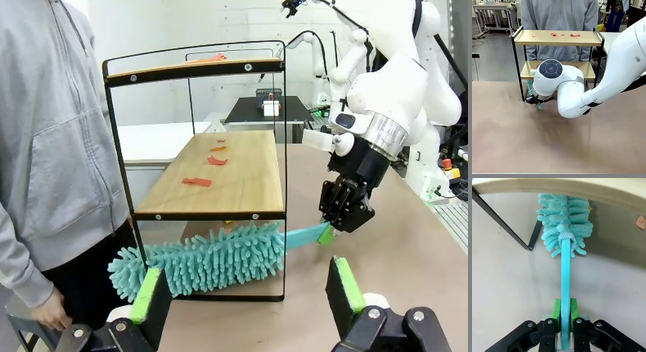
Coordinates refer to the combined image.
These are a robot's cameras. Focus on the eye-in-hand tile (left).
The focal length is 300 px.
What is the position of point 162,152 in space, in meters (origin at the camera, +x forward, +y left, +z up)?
(1.149, 0.283, 0.091)

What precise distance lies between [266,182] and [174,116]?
3.20 m

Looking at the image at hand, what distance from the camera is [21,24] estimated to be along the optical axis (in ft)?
1.17

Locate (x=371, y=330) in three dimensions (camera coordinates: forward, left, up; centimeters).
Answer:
(7.9, -4.4, -4.9)

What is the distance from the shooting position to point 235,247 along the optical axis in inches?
17.40

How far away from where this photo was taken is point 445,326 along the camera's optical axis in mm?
320

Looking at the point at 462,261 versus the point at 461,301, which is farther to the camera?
the point at 462,261

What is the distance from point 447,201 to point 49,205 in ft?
3.89

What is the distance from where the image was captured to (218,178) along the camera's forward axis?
0.47 metres

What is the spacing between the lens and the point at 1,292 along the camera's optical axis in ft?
4.78

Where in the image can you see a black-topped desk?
[297, 111]

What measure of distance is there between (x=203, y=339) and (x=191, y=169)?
279mm

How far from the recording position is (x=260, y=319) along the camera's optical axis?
0.39 meters

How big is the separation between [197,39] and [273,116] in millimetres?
1925

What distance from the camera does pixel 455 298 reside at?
14.38 inches

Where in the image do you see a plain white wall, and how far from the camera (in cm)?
(208, 16), 322.3 cm

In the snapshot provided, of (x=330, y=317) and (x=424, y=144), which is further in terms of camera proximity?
(x=424, y=144)

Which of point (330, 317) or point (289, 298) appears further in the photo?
point (289, 298)

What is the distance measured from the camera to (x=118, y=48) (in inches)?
81.82
